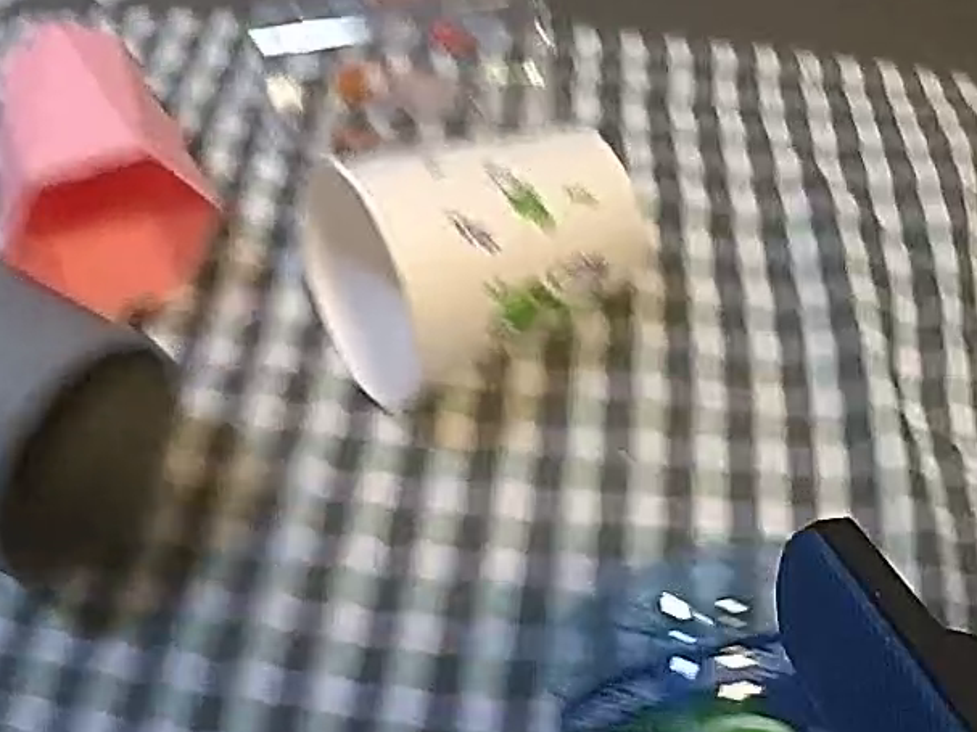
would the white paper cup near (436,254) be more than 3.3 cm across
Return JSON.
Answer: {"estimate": true}
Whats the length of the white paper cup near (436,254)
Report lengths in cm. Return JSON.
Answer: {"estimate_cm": 10.1}
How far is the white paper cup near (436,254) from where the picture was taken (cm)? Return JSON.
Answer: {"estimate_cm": 24.6}
